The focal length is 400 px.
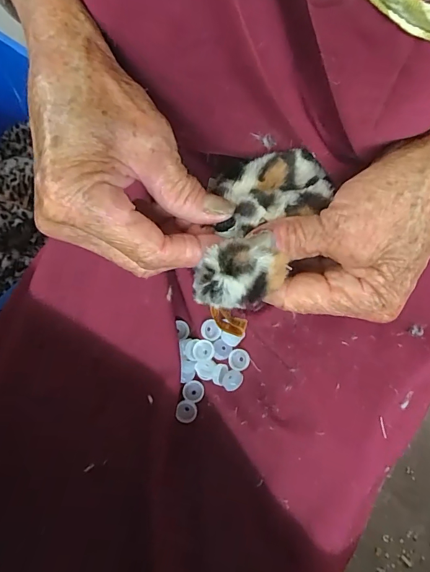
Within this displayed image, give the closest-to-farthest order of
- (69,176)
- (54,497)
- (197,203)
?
(69,176) → (197,203) → (54,497)

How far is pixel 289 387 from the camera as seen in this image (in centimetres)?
26.5

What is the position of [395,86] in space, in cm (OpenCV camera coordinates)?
(6.4, -7.1, 13.4)

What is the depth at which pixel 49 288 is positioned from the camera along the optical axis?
0.306m

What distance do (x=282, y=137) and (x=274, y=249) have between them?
6.9 cm

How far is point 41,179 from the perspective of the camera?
16.8 centimetres

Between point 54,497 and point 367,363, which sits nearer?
point 367,363

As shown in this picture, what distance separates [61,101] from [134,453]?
23.4cm

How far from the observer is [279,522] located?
0.254m

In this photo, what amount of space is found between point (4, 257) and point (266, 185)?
2.938ft

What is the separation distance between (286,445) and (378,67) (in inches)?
8.48

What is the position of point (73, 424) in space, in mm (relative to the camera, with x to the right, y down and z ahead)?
(-103, 101, 299)

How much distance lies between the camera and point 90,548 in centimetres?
27.2

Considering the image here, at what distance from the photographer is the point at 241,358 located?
316 millimetres

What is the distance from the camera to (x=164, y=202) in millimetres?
196

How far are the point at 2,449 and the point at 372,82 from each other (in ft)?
1.024

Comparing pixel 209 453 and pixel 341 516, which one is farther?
pixel 209 453

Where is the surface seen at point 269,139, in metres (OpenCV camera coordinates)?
(0.031, -0.082, 0.218)

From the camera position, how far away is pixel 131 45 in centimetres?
19.3

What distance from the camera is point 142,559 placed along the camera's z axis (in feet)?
0.857

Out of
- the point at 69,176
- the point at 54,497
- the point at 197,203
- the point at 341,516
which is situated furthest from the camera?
the point at 54,497

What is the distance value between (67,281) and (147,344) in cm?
7.8
